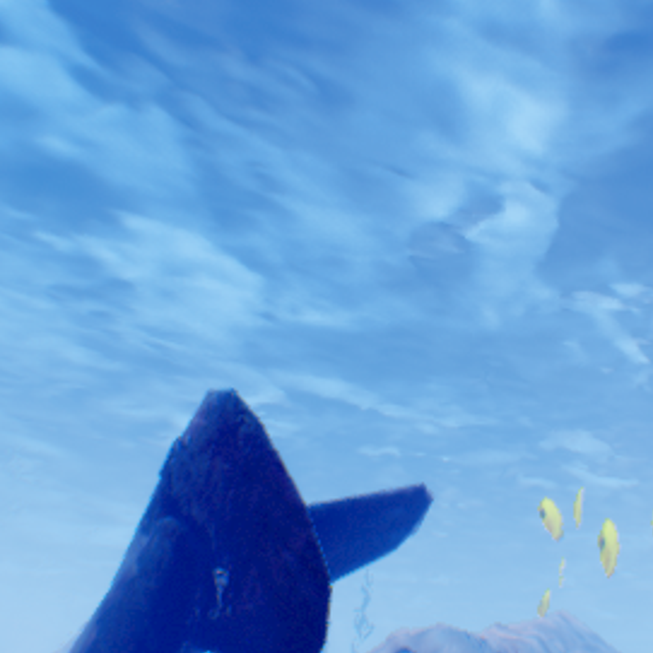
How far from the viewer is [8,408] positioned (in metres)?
30.2

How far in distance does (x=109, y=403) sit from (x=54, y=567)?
98.1 ft

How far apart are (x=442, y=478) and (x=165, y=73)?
21509 mm

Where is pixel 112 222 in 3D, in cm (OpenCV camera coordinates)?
(-471, -242, 1900)

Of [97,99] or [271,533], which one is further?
[97,99]

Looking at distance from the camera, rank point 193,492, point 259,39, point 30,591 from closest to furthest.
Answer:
point 193,492, point 259,39, point 30,591

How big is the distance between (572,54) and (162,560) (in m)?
10.5

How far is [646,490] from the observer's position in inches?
1185

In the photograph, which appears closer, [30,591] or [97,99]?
[97,99]

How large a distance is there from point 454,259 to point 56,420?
1845 cm

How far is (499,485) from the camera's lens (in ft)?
103

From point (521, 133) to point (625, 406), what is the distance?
1278 cm

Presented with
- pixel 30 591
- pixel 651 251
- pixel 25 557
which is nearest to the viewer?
pixel 651 251

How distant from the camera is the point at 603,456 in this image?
27.5 meters

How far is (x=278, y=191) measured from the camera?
17006 mm

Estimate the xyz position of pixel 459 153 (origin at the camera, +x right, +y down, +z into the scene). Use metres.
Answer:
(2.70, -3.46, 15.01)

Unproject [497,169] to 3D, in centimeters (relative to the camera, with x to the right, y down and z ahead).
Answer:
(354, -320, 1523)

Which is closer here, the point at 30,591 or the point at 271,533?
the point at 271,533

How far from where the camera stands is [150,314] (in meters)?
22.6

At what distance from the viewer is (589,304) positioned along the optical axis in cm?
1894

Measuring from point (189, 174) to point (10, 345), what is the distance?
11330mm

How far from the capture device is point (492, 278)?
18580 millimetres

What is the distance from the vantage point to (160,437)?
31.0m
